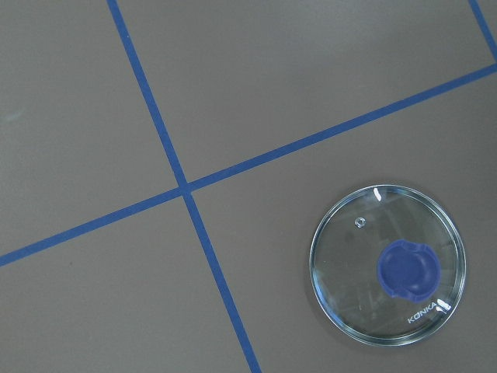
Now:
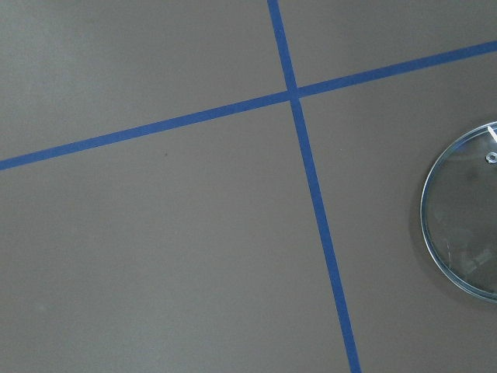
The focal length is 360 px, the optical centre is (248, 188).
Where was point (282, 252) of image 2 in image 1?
[196, 337]
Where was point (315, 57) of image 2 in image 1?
[199, 154]
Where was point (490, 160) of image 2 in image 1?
[358, 224]
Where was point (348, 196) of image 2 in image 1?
[247, 273]
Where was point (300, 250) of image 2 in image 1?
[213, 331]
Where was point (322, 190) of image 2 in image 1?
[224, 272]
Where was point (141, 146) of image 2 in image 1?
[46, 258]
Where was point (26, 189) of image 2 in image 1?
out of view
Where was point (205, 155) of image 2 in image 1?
[110, 257]
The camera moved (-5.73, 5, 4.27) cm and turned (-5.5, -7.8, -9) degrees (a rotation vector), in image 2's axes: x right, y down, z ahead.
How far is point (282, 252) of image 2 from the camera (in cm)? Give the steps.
Same point in image 1: (196, 337)
Lens distortion: small
With the camera's turn undone = (196, 337) rotated by (5.5, 7.8, 9) degrees = (227, 291)
Parallax in x = 227 - 282 = -55 px
Pixels from centre = 227 - 248 = -21 px
Depth = (focal length * move right - pixels from centre * move ahead) / parallax = (360 * (-5.73) - (-21) * 4.27) / (-55) = (-2062.8 - (-89.67)) / (-55) = -1973.13 / (-55) = 35.9 cm
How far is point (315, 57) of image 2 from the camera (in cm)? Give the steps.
Same point in image 1: (199, 154)
Lens distortion: small
With the camera's turn undone = (199, 154) rotated by (5.5, 7.8, 9) degrees = (256, 116)
Parallax in x = 256 - 315 = -59 px
Pixels from centre = 256 - 248 = 8 px
Depth = (focal length * move right - pixels from centre * move ahead) / parallax = (360 * (-5.73) - 8 * 4.27) / (-59) = (-2062.8 - 34.16) / (-59) = -2096.96 / (-59) = 35.5 cm
